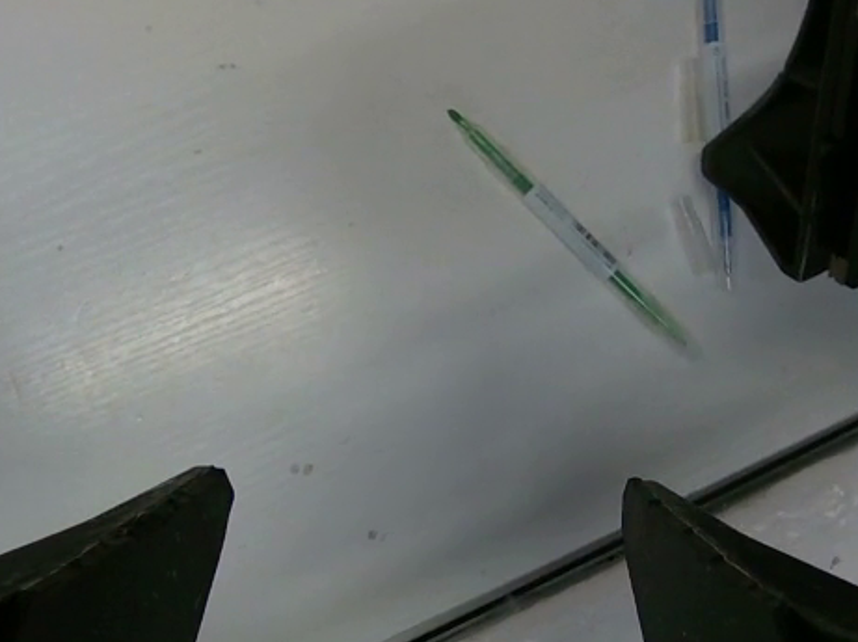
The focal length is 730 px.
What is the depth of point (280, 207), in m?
0.29
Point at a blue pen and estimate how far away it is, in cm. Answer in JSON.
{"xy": [713, 67], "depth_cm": 30.3}
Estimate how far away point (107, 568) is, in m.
0.10
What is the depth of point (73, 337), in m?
0.28
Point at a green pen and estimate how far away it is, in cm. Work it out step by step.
Location: (572, 233)
Opposite edges: (453, 110), (686, 351)
Apparent span = √((686 - 453)² + (351 - 110)²) = 335 px
Actual span ≈ 14.0 cm
Distance = focal length · actual span / apparent span = 730 · 14.0 / 335 = 30.5 cm
